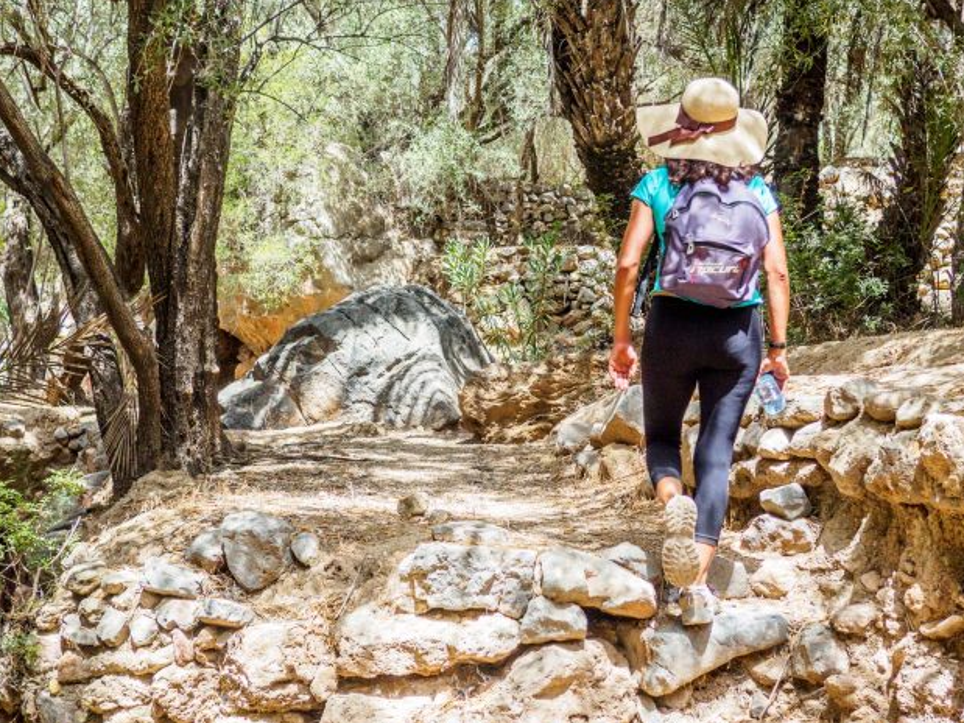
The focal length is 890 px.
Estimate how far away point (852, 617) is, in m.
2.947
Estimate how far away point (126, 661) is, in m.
3.420
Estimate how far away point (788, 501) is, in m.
3.518
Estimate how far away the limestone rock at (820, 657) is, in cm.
293.4
